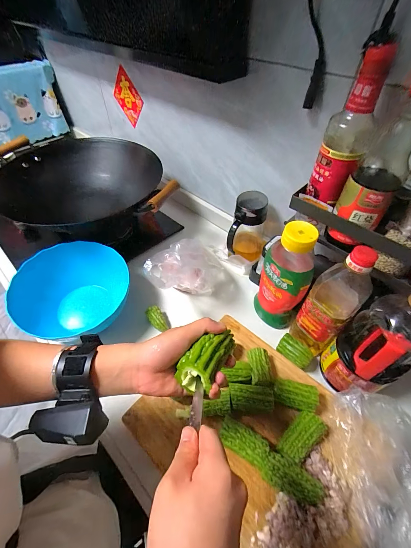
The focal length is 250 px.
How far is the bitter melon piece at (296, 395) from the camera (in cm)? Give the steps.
Endpoints: (273, 390), (319, 401)
True size: about 7.9 cm
Apparent size = sqrt((319 - 273)^2 + (401 - 390)^2) = 47 px
Distance = focal length * true size / apparent size = 250 * 7.9 / 47 = 42.0 cm
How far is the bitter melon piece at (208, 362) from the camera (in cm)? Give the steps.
Endpoints: (227, 329), (189, 393)
True size: about 8.4 cm
Apparent size = sqrt((227 - 189)^2 + (393 - 329)^2) = 74 px
Distance = focal length * true size / apparent size = 250 * 8.4 / 74 = 28.4 cm
